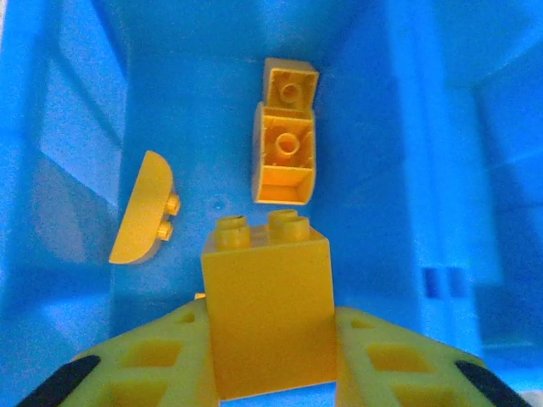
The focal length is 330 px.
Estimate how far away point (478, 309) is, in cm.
23.9
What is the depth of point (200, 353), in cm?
6.5
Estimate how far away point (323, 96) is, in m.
0.213
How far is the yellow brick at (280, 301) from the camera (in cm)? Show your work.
Actual size: about 3.2 cm
Edges: (207, 309), (333, 297)
Size in pixels = sqrt((333 - 207)^2 + (309 - 297)^2) = 127 px
Depth = focal length * actual size / size in pixels = 330 * 3.2 / 127 = 8.3 cm
